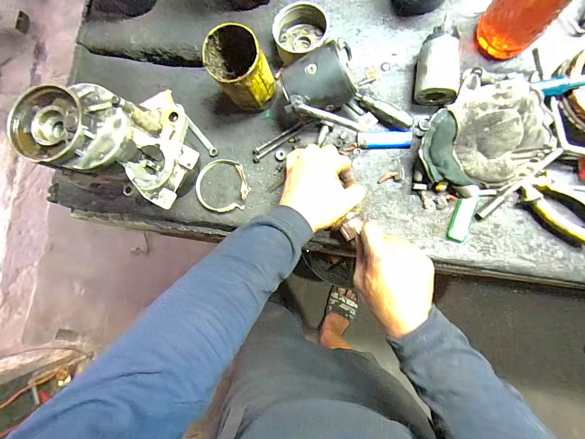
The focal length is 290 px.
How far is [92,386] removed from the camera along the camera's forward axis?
0.650 feet

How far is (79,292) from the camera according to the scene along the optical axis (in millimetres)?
1193

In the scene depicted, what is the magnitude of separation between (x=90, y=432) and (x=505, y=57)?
61.4 centimetres

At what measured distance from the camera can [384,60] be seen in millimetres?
446

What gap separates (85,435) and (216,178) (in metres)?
0.359

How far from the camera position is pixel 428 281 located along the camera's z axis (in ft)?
1.116

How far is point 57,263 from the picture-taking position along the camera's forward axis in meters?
1.203

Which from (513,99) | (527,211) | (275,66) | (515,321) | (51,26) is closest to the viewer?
(513,99)

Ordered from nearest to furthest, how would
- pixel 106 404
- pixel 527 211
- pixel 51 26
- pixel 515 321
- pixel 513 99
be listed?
pixel 106 404 → pixel 513 99 → pixel 527 211 → pixel 515 321 → pixel 51 26

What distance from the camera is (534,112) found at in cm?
36.0

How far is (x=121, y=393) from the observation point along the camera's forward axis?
20.4 cm

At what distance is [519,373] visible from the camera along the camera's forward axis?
1020mm

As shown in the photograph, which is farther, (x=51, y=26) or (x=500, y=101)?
(x=51, y=26)

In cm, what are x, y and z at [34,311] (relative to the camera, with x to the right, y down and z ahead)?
(-106.8, 38.1, 120.5)

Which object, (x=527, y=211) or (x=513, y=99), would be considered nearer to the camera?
(x=513, y=99)

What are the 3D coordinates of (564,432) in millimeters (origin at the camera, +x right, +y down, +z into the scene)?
(885, 692, 946)

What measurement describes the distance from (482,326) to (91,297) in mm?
1543

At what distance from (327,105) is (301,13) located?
155 millimetres

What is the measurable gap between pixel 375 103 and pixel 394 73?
0.210 ft

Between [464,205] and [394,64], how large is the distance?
0.235 meters

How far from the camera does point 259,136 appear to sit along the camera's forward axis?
1.585ft

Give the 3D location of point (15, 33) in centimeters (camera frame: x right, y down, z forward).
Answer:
(-157.9, -105.9, 165.9)

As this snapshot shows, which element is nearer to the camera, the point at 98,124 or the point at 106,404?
the point at 106,404
